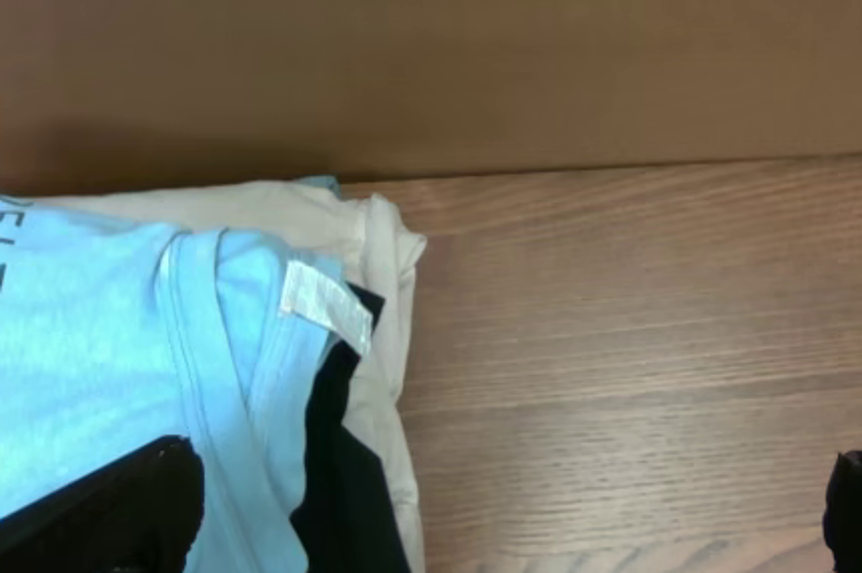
Along the approach axis only, how far from the fingertips to the white tag at x=319, y=299? Roughly is fine. 7in
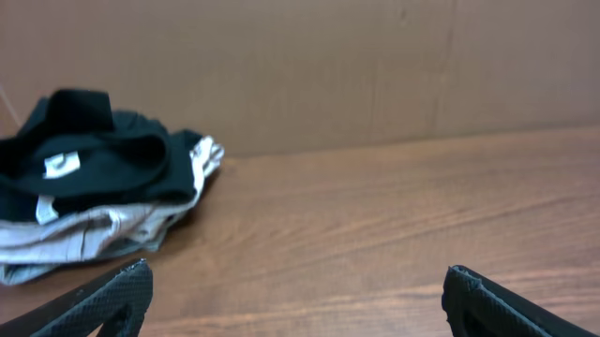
Along the approach axis only, how far from the fingertips to the white tag at x=63, y=164? Roughly is fine. 8in
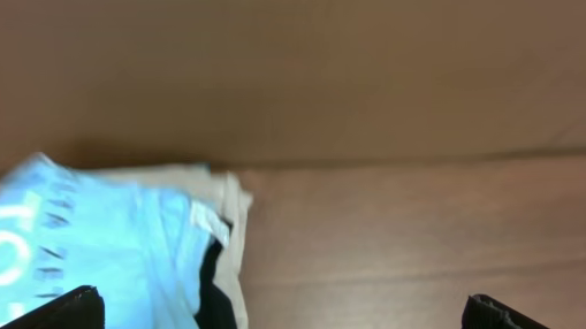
Along the approach axis only, how far from the fingertips to the beige garment at x=217, y=190? Roughly is fine. 13in
